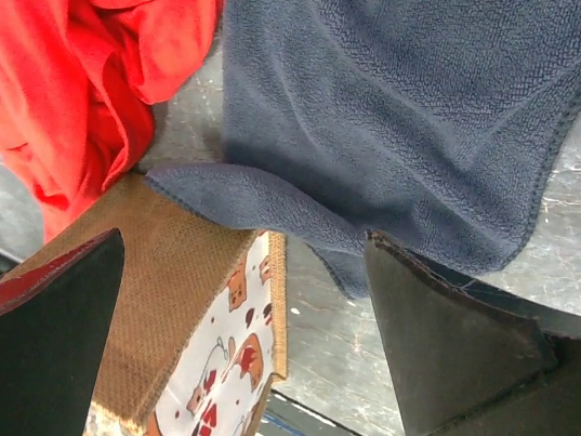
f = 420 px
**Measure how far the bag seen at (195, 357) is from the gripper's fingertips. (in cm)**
11.2 centimeters

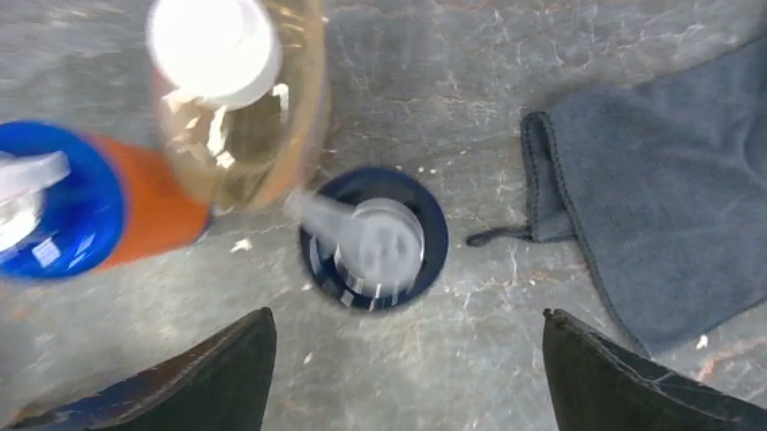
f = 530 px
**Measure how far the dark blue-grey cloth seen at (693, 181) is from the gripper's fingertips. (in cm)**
27.0 centimeters

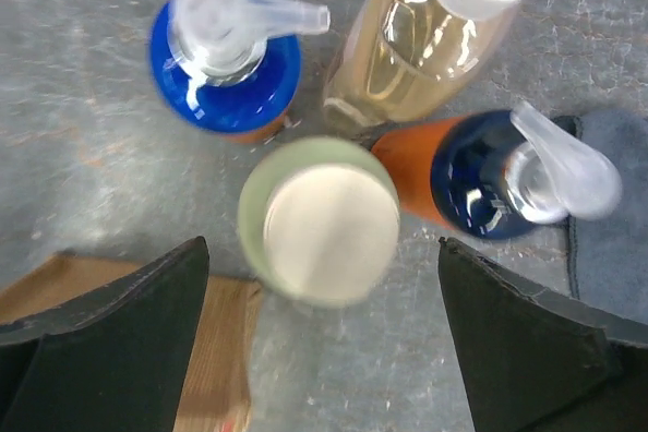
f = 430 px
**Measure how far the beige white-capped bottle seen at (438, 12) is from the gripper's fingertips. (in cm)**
8.8 centimeters

